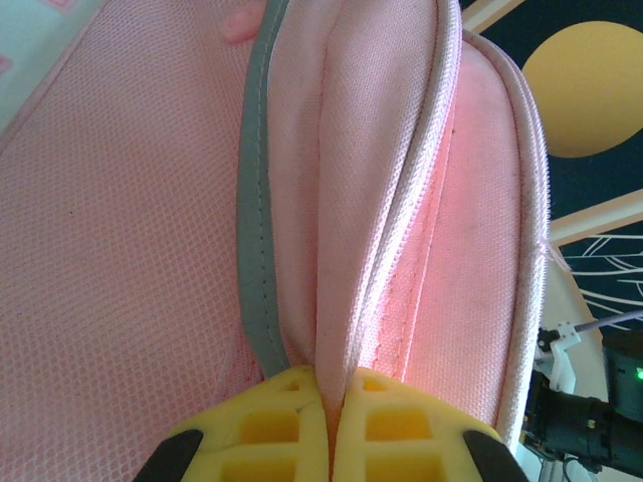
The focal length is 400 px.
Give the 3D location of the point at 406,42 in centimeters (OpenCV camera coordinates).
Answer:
(2.2, -5.0, 9.9)

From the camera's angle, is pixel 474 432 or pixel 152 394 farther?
pixel 152 394

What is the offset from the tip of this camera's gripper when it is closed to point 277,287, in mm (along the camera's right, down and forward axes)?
(-12, -23, 4)

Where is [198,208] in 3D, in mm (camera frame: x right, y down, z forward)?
(-37, -11, 122)

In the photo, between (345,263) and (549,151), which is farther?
(549,151)

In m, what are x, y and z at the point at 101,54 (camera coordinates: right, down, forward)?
(-0.080, -0.069, 0.145)

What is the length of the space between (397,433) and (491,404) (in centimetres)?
3.6

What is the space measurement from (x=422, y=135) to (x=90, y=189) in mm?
101

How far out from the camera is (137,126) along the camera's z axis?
134mm

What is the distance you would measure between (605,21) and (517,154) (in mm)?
571

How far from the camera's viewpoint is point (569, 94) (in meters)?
0.560

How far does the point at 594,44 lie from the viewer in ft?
1.732

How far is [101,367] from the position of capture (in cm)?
10.2

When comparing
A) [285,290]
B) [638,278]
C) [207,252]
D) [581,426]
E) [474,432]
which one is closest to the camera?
[474,432]

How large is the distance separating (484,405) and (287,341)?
0.050 m

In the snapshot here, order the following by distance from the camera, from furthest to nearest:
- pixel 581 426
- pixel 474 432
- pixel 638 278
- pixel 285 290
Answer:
pixel 638 278
pixel 581 426
pixel 285 290
pixel 474 432

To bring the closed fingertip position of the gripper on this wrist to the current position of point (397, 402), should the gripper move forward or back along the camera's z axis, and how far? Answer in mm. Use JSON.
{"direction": "back", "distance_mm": 20}

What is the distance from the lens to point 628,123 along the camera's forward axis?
53.3 centimetres

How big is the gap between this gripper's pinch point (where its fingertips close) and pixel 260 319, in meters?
0.022

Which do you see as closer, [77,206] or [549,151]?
[77,206]

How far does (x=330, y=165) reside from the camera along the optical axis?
9.0 cm

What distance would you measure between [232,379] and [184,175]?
6.6cm

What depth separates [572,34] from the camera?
53.8cm

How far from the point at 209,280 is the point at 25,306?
0.050 metres

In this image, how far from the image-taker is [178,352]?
0.341 ft

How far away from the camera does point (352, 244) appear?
0.082 meters

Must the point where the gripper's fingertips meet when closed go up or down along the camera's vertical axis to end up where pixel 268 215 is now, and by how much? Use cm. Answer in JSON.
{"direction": "up", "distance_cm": 4.2}
